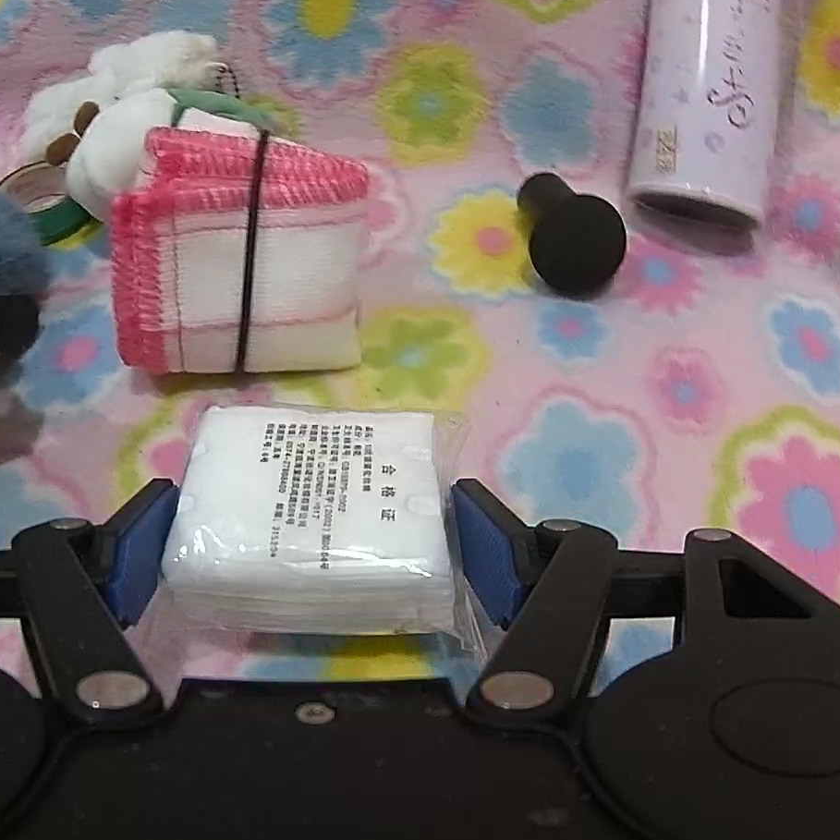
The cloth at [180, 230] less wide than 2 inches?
No.
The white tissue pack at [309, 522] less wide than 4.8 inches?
Yes.
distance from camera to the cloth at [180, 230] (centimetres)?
19.4
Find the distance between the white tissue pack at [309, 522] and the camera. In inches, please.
4.8
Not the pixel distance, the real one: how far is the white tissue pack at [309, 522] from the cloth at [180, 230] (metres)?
0.103
